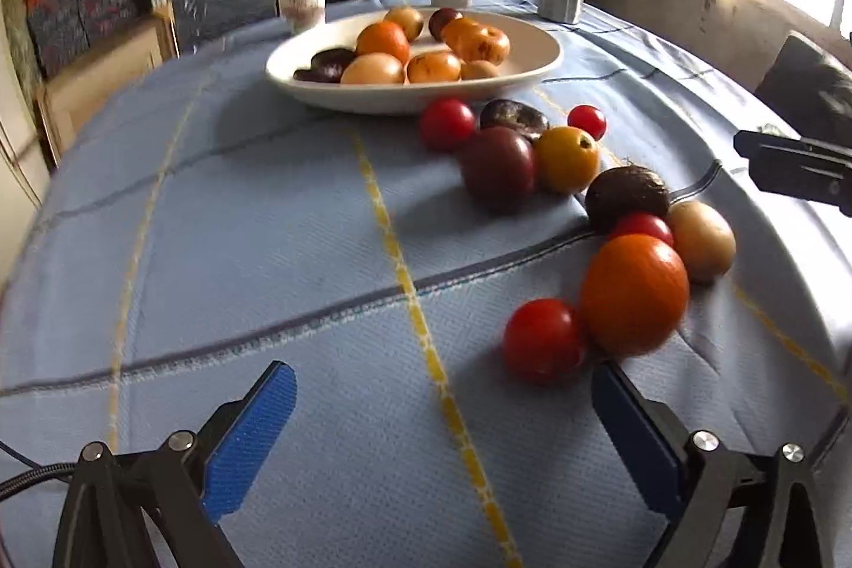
Viewed upside down, would the red tomato at <543, 340> look lower in the photo than the tan round fruit at <702, 240>?
a) no
b) yes
a)
To set a block down between the red tomato at <543, 340> and the tan round fruit at <702, 240> in the image, which side of the red tomato at <543, 340> should it go on, left or right?
a) left
b) right
b)
Would a small pan to the left move the dark wrinkled fruit at <625, 194> closer to the edge of the picture?
a) yes
b) no
a)
Suppose wrapping paper unrolled sideways across the frame reached the tan round fruit at <702, 240> first and the red tomato at <543, 340> second. Which edge, right or left, did it start at?
a) left
b) right
b)
